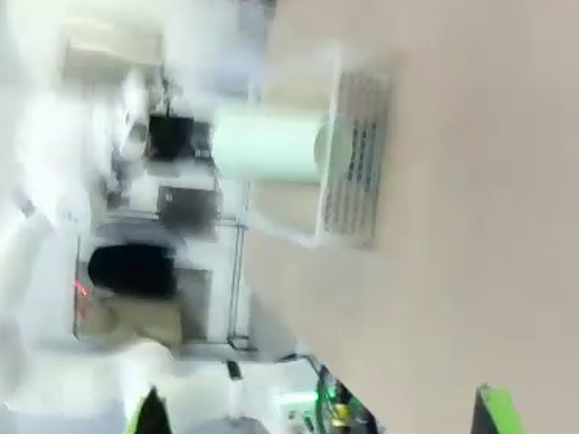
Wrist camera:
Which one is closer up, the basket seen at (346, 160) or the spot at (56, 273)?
Looking at the basket seen at (346, 160) and the spot at (56, 273), what sits nearer the lens is the basket seen at (346, 160).

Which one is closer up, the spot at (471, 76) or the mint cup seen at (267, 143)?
Looking at the spot at (471, 76) and the mint cup seen at (267, 143), what sits nearer the lens is the spot at (471, 76).

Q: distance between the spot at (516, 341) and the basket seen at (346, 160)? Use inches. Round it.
The straight-line distance between the spot at (516, 341) and the basket seen at (346, 160) is 11 inches.

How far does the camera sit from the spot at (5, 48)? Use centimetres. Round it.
From where the picture was taken, the spot at (5, 48) is about 368 centimetres away.

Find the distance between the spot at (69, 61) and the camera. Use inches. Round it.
The spot at (69, 61) sits 151 inches from the camera.

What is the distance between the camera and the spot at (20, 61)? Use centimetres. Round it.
The spot at (20, 61) has a depth from the camera of 372 centimetres.

